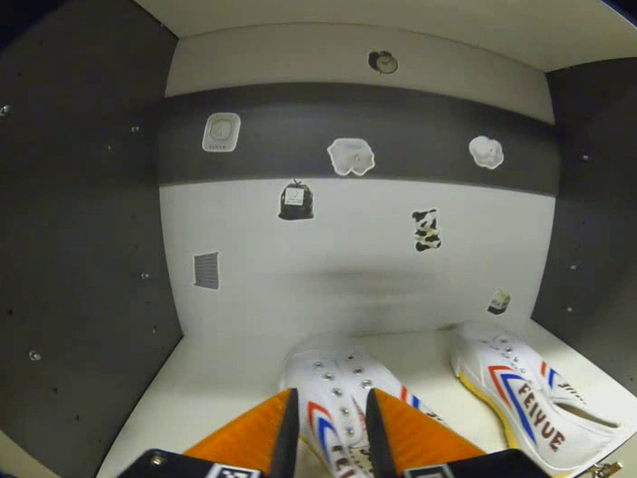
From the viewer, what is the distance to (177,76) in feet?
0.810

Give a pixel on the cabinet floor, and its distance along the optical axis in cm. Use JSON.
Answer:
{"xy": [206, 383], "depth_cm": 22.7}

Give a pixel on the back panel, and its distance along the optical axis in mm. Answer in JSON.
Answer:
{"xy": [352, 265], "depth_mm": 309}

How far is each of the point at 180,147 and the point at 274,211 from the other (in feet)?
0.424

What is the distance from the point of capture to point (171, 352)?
27.9cm

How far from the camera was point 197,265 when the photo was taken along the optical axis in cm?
30.2

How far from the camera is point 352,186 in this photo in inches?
11.27

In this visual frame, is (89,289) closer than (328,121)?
Yes

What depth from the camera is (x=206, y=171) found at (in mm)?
275

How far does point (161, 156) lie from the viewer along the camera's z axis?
0.268 meters

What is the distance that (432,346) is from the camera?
28.9cm

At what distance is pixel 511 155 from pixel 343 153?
0.203m

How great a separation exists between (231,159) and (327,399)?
9.98 inches

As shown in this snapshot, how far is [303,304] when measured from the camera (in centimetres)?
31.9

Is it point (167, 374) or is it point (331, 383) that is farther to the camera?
point (167, 374)

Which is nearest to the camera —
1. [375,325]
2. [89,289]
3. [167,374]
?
[89,289]

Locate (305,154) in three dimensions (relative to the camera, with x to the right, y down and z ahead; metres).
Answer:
(-0.013, -0.095, 0.276)

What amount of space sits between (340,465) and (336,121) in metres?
0.311

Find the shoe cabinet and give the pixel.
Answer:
(43,247)

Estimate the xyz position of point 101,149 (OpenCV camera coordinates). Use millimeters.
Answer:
(-168, -85, 170)
